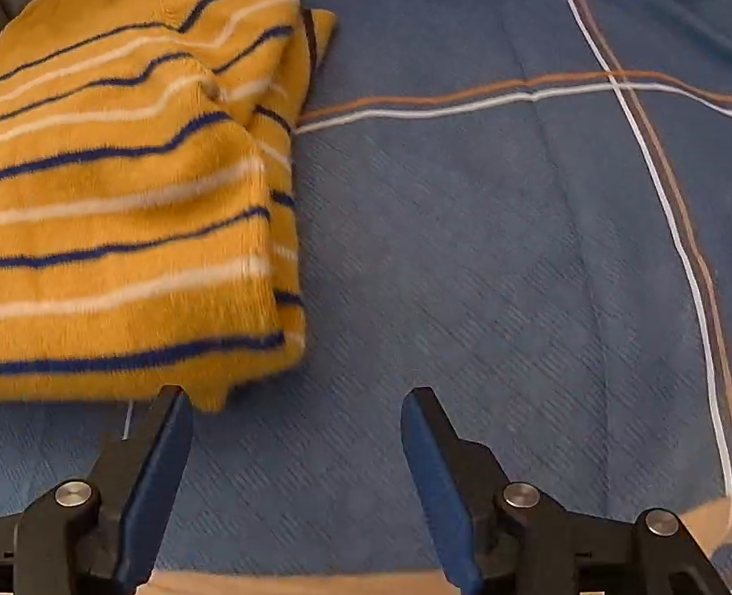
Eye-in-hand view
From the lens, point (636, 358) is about 6 in away.
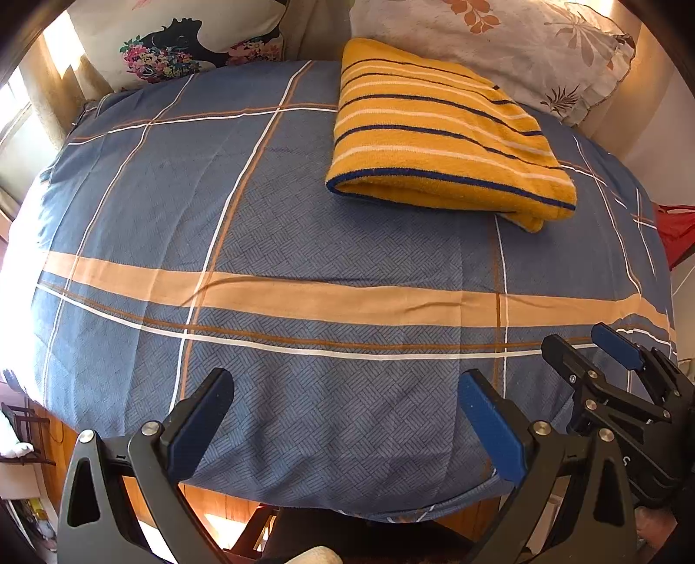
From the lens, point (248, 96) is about 9 in away.
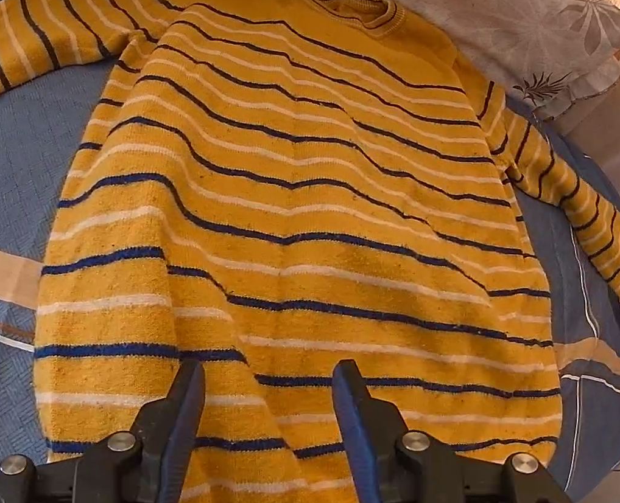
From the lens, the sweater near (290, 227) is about 8 in away.
